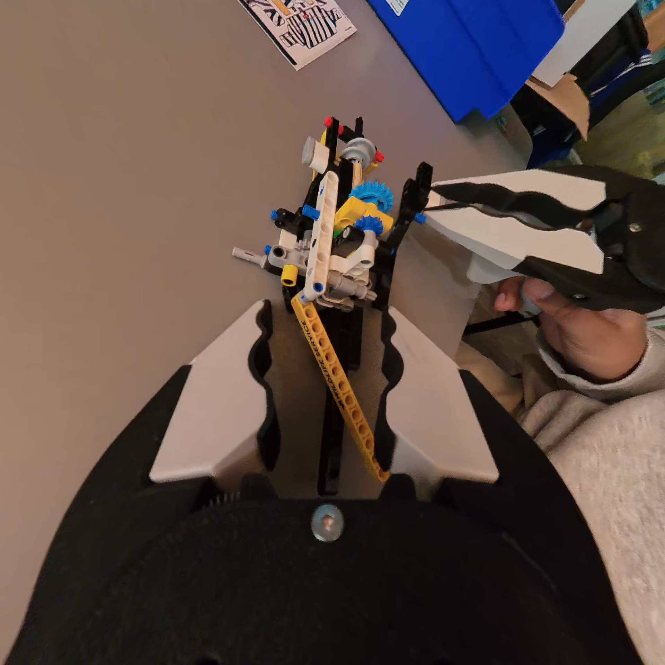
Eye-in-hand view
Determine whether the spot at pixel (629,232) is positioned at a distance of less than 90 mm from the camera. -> no
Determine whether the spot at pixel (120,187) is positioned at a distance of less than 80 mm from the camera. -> no
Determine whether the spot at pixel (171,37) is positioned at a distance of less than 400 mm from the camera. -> yes
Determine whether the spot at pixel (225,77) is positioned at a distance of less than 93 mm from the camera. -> no
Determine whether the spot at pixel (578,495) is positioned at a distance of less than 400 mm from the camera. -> yes
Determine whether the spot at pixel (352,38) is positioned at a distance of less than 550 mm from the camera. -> yes
